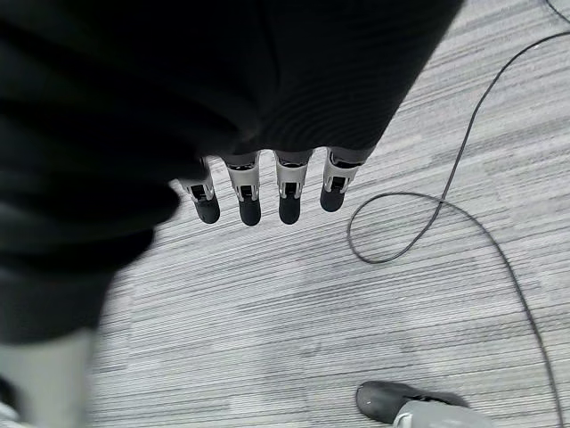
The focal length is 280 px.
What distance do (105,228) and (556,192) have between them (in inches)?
30.62

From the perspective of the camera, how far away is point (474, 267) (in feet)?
1.861

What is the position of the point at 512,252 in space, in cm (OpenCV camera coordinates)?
(47.2, 4.7, 55.0)

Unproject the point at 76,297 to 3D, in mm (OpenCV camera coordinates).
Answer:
(-66, 23, 95)

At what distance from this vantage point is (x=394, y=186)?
0.659 m

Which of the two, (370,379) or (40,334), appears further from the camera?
(370,379)

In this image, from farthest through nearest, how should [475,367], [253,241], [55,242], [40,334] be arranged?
[253,241] → [475,367] → [40,334] → [55,242]

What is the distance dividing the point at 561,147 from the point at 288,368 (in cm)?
73.3

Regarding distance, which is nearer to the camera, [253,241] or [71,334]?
[71,334]

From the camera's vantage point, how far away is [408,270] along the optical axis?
602 millimetres

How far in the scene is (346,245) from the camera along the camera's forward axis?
655 millimetres

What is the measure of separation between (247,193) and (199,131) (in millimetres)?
93

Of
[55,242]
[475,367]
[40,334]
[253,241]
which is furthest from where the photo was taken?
[253,241]

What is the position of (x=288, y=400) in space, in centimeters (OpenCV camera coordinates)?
(3.6, 36.8, 60.4)

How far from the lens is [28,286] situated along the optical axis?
8.4 cm

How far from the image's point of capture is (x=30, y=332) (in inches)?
4.08

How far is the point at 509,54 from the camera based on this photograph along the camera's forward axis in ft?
2.176

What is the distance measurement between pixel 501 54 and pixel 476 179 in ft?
1.111

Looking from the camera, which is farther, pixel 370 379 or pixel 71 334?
pixel 370 379

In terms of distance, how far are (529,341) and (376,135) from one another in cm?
65.4

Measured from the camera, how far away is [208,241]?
2.575 feet

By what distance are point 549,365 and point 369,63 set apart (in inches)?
27.21

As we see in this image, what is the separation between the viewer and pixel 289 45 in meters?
0.048
